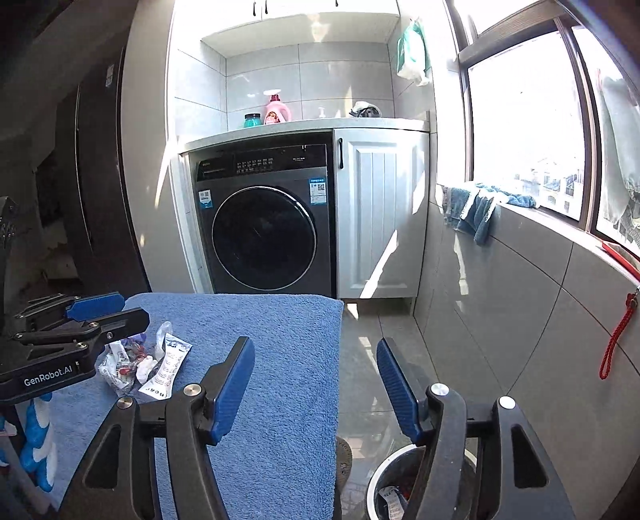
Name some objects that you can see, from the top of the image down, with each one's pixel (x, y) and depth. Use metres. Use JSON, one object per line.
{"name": "pink detergent bottle", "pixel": [277, 111], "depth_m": 1.237}
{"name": "white cabinet", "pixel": [381, 175], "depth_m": 0.919}
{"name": "blue cloth", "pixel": [469, 209], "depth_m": 0.572}
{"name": "black washing machine", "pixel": [266, 216], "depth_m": 0.985}
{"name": "white tube", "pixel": [159, 387], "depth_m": 0.276}
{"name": "blue cloth", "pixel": [277, 460], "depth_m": 0.228}
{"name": "trash bin", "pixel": [401, 467], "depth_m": 0.395}

